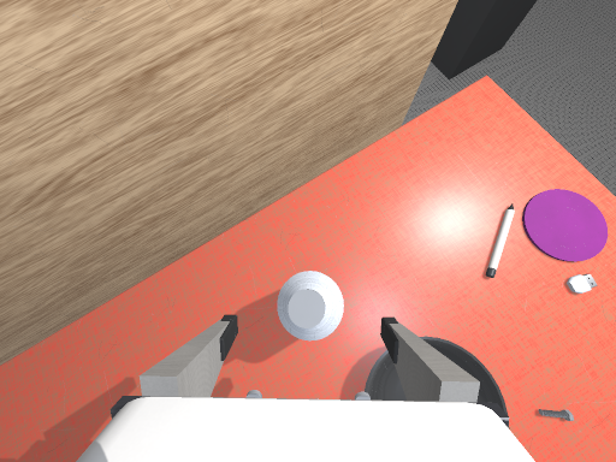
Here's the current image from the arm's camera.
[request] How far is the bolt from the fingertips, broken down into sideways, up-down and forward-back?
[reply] 27.5 cm right, 16.8 cm down and 9.4 cm forward
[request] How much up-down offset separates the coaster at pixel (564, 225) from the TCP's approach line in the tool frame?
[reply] 3.0 cm up
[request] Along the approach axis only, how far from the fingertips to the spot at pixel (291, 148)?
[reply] 36.0 cm
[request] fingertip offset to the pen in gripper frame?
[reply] 24.8 cm right, 0.8 cm up and 17.4 cm forward
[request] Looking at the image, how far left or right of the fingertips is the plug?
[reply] 33.3 cm right
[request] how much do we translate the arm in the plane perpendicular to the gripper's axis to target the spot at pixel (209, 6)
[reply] 9.0 cm left and 23.9 cm up
